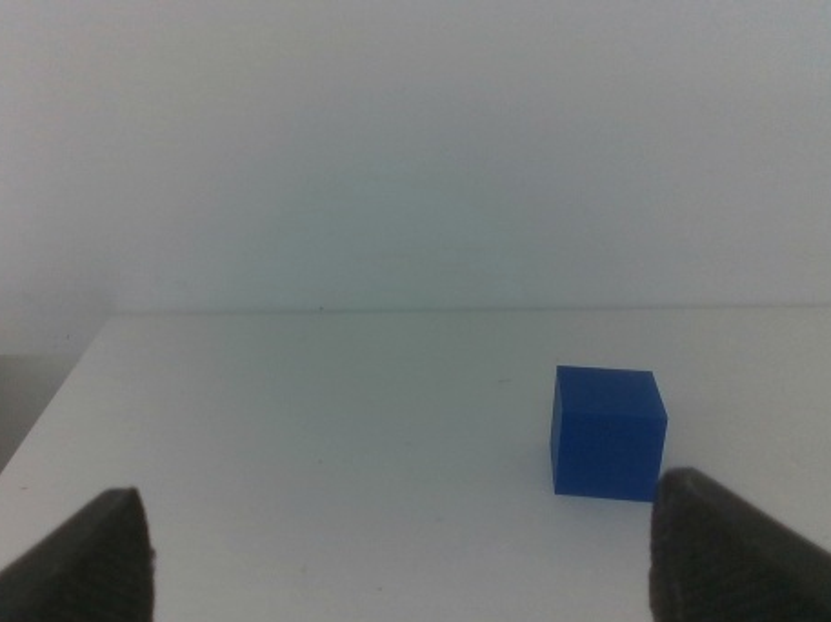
- Checking: how far is the blue cube from my camera right now? Tell me briefly.
- Roughly 406 millimeters.
- In the left-right direction, how far is the blue cube from the fingers? Tell me briefly.
- About 109 millimeters right, I think.
